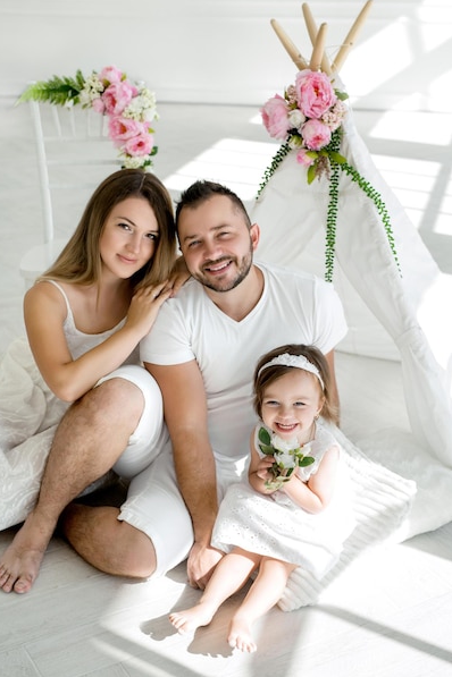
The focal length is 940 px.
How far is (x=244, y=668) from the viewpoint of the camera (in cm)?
206

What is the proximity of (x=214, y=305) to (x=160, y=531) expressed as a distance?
60cm

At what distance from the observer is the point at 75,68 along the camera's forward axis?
7068 mm

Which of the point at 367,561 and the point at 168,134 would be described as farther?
the point at 168,134

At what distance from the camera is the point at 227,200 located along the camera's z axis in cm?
240

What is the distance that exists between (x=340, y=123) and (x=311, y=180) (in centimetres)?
19

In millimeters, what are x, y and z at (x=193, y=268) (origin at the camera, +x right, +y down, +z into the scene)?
(-82, -178, 2382)

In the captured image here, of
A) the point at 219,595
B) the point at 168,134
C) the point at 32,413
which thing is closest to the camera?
the point at 219,595

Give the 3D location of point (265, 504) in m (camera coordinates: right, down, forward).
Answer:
(0.09, 0.40, 2.27)

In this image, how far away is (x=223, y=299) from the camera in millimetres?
2471

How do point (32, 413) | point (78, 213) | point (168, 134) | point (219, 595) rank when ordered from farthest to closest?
1. point (168, 134)
2. point (78, 213)
3. point (32, 413)
4. point (219, 595)

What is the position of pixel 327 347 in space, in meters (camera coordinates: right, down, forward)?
(0.28, 0.02, 2.55)

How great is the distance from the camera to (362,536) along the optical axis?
239 centimetres

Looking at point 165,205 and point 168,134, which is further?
point 168,134

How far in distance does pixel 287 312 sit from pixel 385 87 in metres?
4.95

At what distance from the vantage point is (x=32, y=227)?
472 centimetres

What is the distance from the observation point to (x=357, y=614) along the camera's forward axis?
7.34ft

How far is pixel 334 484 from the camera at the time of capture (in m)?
2.32

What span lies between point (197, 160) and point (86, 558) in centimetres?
382

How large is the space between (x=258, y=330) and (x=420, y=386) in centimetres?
56

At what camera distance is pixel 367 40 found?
6.90m

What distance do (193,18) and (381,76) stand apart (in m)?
1.45
